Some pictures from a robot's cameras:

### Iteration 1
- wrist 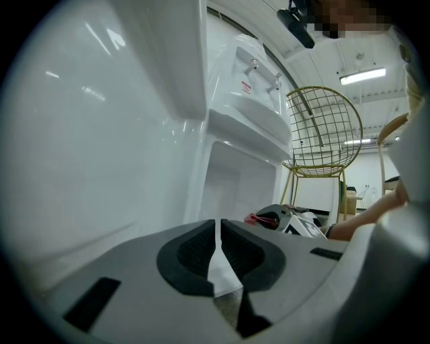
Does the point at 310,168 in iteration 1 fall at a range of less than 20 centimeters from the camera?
No.

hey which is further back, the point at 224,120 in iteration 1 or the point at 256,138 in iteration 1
The point at 256,138 in iteration 1.


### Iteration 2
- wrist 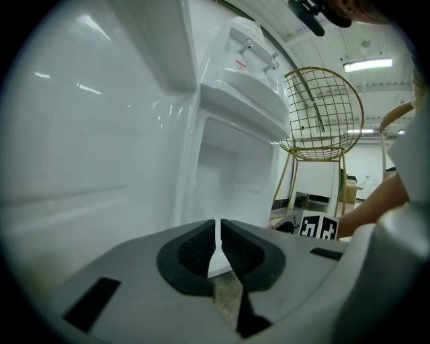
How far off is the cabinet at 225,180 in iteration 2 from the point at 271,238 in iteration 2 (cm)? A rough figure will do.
About 34 centimeters.

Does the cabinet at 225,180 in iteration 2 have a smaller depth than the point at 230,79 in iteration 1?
No.

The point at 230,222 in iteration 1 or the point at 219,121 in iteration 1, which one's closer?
The point at 230,222 in iteration 1.

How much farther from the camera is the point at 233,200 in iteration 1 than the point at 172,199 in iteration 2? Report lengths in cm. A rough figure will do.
28 centimeters.

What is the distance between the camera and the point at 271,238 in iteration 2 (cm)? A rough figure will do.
About 6 centimeters.

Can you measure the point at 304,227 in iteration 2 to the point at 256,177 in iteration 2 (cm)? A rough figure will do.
About 21 centimeters.

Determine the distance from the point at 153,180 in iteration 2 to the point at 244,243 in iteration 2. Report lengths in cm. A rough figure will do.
About 12 centimeters.

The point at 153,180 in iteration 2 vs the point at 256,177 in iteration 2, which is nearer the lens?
The point at 153,180 in iteration 2.

